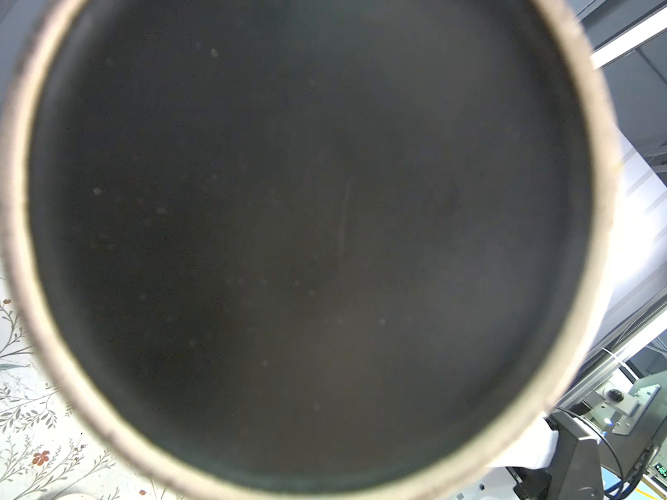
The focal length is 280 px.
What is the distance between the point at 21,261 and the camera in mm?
55

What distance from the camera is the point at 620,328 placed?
2.151 ft

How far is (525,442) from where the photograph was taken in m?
0.290

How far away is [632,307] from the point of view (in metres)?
0.656

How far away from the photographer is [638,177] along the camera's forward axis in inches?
24.58

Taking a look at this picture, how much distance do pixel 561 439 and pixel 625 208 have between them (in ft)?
1.903

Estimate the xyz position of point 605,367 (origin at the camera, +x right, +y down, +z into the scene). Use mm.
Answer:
(586, 238, 641)

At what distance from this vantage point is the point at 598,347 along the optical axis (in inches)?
25.91

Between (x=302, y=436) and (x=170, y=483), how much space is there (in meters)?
0.027

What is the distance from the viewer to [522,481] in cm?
32.4

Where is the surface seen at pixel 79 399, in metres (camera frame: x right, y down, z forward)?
(-0.051, 0.028, 0.053)

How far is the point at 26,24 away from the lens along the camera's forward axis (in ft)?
1.035

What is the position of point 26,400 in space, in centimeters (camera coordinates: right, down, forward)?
(-35.3, 16.2, 30.2)

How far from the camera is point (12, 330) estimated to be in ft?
1.104
